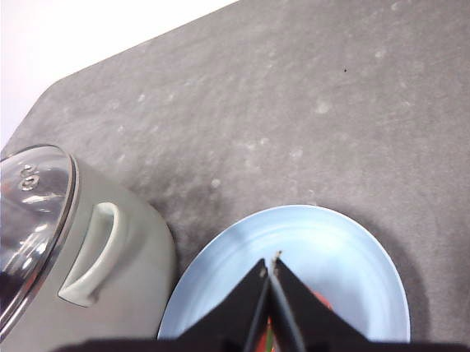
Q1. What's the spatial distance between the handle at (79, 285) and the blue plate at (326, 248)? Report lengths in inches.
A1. About 7.1in apart.

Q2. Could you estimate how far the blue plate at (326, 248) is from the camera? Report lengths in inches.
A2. It's roughly 12.0in from the lens.

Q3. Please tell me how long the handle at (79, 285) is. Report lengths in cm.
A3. It measures roughly 7.0cm.

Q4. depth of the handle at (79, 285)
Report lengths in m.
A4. Its depth is about 0.241m.

